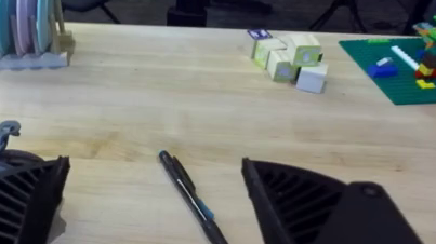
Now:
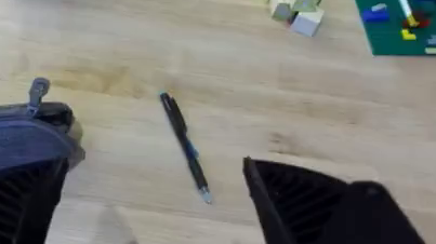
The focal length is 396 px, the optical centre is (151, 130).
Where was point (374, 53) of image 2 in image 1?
[395, 103]
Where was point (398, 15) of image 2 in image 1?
[406, 69]
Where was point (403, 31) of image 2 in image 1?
[418, 82]
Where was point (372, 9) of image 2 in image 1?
[377, 63]
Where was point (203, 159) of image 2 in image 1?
[222, 221]
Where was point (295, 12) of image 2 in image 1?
[298, 68]
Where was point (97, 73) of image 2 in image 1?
[84, 140]
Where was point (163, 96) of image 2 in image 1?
[162, 154]
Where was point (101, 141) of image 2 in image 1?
[87, 210]
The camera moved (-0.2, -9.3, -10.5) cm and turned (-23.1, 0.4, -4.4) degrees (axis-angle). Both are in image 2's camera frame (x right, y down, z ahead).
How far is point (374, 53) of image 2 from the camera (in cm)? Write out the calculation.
Same point in image 1: (395, 103)
Lens distortion: small
Corrected for the turn = (395, 103) rotated by (23.1, -0.4, 4.4) degrees = (425, -49)
Parallax in y = -49 - 53 = -102 px
Pixels from centre = -49 - 130 = -179 px
Depth = (focal length · move down - pixels from centre · move ahead) / parallax = (396 · (-9.3) - (-179) · (-10.5)) / (-102) = (-3682.8 - 1879.5) / (-102) = -5562.3 / (-102) = 54.5 cm
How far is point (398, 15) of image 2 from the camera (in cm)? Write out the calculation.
Same point in image 1: (406, 69)
Lens distortion: small
Corrected for the turn = (406, 69) rotated by (23.1, -0.4, 4.4) degrees = (451, -90)
Parallax in y = -90 - 15 = -105 px
Pixels from centre = -90 - 130 = -220 px
Depth = (focal length · move down - pixels from centre · move ahead) / parallax = (396 · (-9.3) - (-220) · (-10.5)) / (-105) = (-3682.8 - 2310) / (-105) = -5992.8 / (-105) = 57.1 cm
